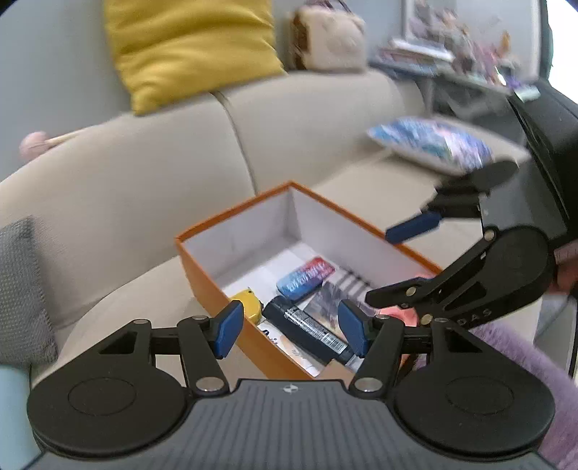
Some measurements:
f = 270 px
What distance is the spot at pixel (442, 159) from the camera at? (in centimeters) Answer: 57.4 centimeters
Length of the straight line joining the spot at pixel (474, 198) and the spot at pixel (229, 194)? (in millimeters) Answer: 484 millimeters
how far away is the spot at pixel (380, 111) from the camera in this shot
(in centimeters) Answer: 78.2 centimeters
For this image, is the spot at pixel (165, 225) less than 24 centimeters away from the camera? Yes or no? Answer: no
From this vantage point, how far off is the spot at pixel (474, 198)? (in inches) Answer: 5.9 inches
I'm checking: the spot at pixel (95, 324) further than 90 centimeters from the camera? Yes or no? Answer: no
